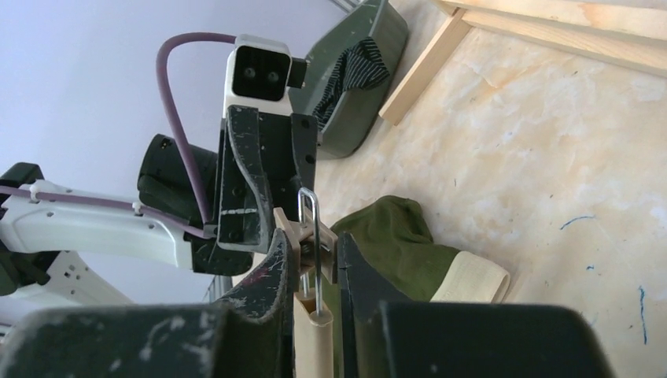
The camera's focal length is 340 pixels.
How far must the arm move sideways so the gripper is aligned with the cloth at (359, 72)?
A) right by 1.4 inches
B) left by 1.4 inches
A
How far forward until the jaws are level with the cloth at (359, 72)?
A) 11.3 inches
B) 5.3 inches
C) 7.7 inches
A
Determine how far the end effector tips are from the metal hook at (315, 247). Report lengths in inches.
0.5 inches.
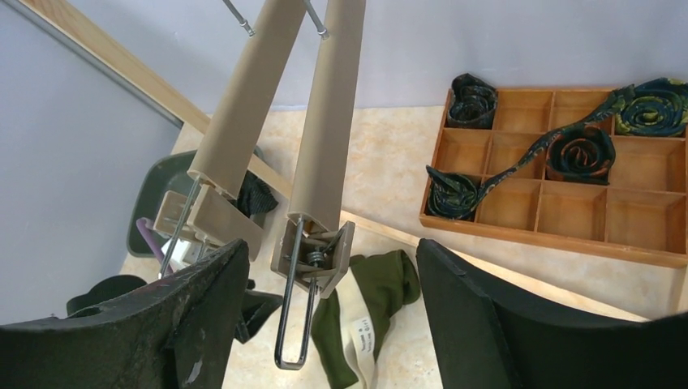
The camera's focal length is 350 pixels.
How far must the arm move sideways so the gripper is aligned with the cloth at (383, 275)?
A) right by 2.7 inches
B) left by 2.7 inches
A
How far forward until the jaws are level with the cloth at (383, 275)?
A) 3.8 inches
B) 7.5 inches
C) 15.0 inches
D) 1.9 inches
B
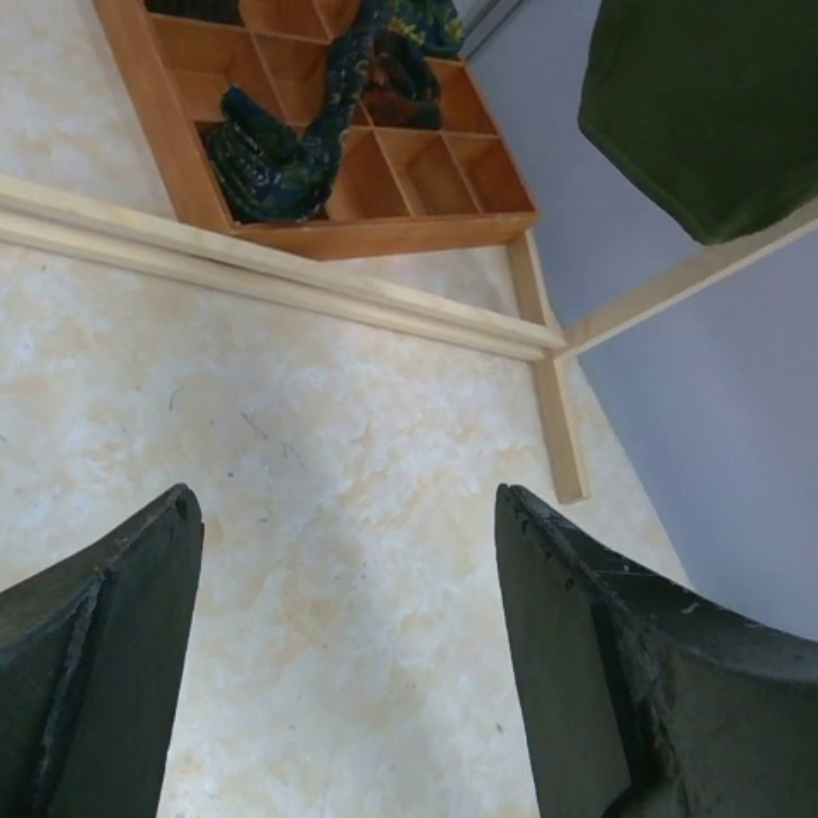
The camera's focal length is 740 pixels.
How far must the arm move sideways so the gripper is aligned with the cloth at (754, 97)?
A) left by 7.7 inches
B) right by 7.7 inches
B
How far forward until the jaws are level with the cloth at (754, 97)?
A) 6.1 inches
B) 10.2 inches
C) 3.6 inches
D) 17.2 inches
B
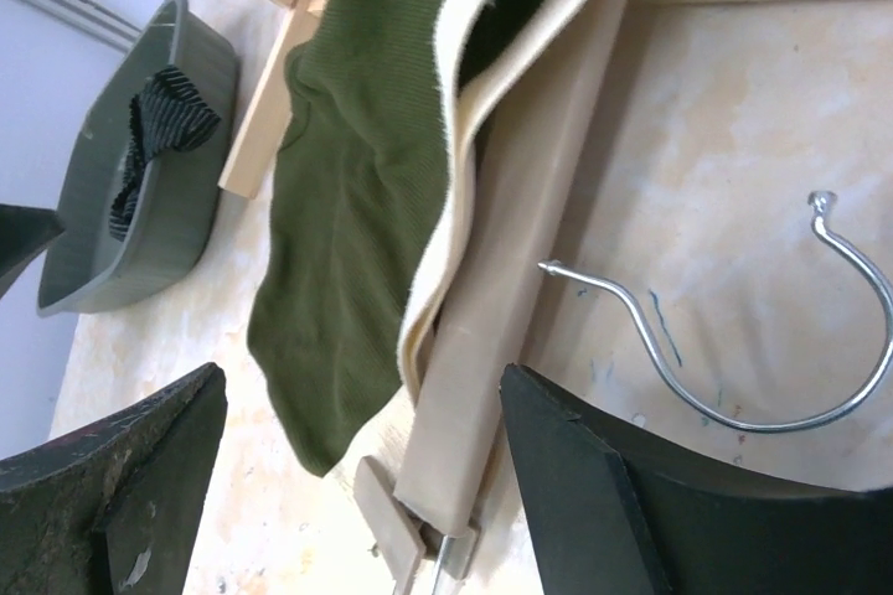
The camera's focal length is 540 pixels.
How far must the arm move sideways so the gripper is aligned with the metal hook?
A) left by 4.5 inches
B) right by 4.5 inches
B
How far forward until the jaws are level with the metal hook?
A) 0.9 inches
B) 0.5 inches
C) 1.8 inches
A
